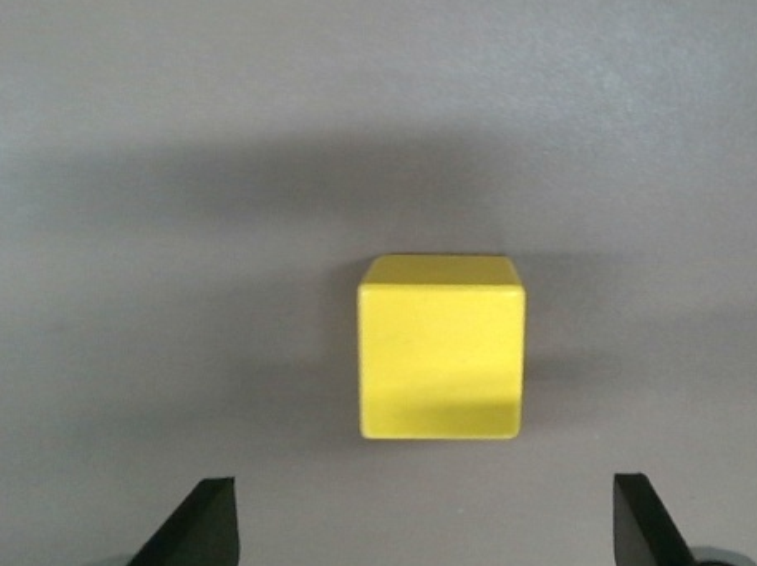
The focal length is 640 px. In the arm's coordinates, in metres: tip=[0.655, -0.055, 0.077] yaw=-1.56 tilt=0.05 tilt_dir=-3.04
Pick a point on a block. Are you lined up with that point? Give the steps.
Block: pixel (439, 346)
Going straight down, the gripper lands at: (431, 425)
Gap right in the picture ≈ 0.003 m
Gap up in the picture ≈ 0.026 m
Picture right, in the arm's axes = (cos(yaw), sin(yaw)) = (cos(-1.56), sin(-1.56)) = (0.011, -1.000)
Picture up, in the arm's axes = (-sin(yaw), cos(yaw)) = (1.000, 0.011)
Move = gap right × picture right + gap up × picture up = 0.003 × (0.011, -1.000) + 0.026 × (1.000, 0.011) = (0.026, -0.003) m
Target = tip + move = (0.655, -0.055) + (0.026, -0.003) = (0.681, -0.058) m
Length of the move = √(0.026² + (-0.003)²) = 0.026 m
Lined up (within 0.02 m)? 0.026 ≥ 0.02, so no
